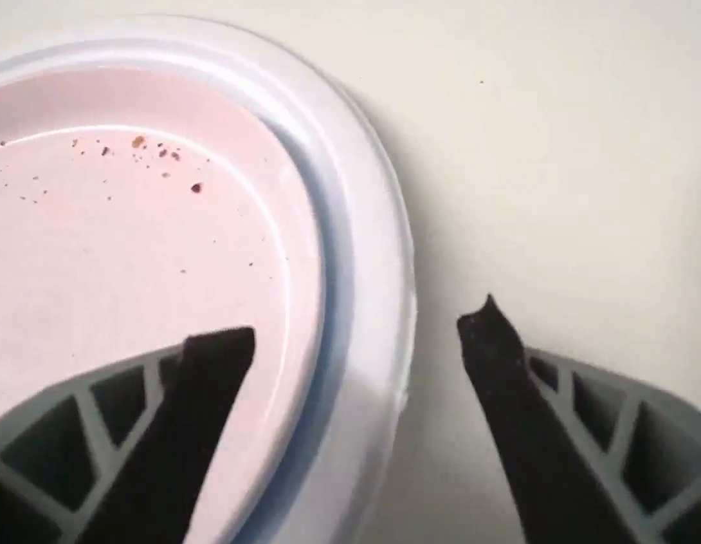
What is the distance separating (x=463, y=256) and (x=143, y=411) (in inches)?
4.12

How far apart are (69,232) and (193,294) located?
52mm

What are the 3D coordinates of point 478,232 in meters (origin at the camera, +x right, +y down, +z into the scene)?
(0.037, -0.011, 0.181)

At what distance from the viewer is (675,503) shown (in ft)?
0.24

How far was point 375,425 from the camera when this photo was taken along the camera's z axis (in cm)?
13.4

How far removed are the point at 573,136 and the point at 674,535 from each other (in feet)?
0.48

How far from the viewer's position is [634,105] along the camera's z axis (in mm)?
193

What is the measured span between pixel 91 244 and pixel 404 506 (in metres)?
0.12

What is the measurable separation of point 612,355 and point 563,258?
3.0 cm

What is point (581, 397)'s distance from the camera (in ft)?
0.32

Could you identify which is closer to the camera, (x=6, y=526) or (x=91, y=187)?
(x=6, y=526)

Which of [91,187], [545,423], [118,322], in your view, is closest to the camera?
[545,423]

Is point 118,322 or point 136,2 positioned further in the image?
point 136,2

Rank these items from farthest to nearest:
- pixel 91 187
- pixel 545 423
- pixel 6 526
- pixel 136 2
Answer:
pixel 136 2 > pixel 91 187 > pixel 545 423 > pixel 6 526

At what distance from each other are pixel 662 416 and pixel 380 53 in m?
0.18

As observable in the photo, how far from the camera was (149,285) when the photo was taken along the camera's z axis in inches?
6.92

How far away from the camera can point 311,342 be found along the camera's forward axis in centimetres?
14.3

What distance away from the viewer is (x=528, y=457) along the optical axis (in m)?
0.10

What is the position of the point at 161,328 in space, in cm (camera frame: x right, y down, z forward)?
(-5.0, 1.6, 16.8)

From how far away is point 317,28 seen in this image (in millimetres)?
242

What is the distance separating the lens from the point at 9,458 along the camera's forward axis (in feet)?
0.26

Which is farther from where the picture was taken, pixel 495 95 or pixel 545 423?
pixel 495 95

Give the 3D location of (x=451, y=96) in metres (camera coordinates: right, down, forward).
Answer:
(0.035, -0.059, 0.209)
